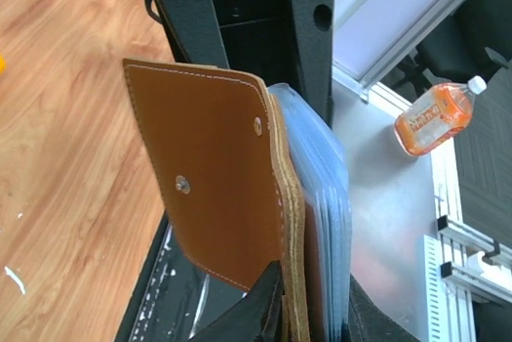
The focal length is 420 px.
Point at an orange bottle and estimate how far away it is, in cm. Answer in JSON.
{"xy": [436, 117], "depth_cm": 83.7}
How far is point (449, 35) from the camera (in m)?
2.347
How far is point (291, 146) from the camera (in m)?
0.115
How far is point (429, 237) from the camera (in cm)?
84.1
